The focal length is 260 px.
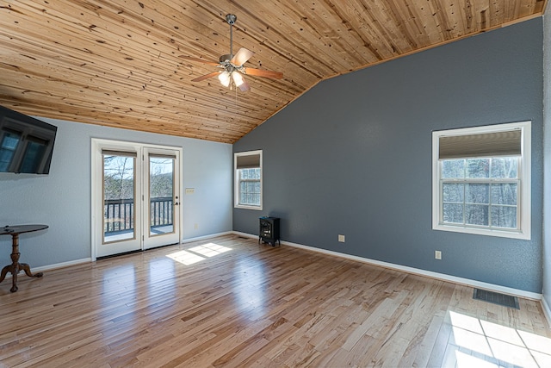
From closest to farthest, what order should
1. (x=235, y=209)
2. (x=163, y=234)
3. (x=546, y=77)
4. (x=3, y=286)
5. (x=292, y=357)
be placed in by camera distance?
(x=292, y=357)
(x=546, y=77)
(x=3, y=286)
(x=163, y=234)
(x=235, y=209)

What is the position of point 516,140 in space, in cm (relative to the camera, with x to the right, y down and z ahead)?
(308, -55, 327)

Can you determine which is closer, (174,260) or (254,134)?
(174,260)

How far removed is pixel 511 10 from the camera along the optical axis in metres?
3.05

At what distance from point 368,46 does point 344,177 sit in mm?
2162

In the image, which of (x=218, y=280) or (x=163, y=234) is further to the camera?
(x=163, y=234)

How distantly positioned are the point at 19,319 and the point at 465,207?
565 centimetres

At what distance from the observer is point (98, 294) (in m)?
3.31

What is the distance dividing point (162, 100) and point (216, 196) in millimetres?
2842

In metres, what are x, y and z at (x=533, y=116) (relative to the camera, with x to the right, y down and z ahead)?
(3.17, -0.82, 3.14)

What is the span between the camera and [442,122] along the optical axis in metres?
3.74

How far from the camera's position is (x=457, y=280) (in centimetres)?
362

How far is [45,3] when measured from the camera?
8.00 ft

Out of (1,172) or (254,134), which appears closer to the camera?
(1,172)

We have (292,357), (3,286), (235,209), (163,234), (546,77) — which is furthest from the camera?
(235,209)

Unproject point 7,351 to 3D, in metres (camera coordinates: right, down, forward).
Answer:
(-2.33, 1.45, 2.22)

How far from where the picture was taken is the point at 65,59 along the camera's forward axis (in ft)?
10.2

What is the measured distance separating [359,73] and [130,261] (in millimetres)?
5326

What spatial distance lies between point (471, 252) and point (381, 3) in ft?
11.1

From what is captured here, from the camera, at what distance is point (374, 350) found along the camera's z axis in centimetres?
224

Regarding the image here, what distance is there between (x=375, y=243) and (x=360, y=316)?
1863mm

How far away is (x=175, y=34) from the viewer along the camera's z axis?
10.3 ft

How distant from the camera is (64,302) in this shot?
10.2ft
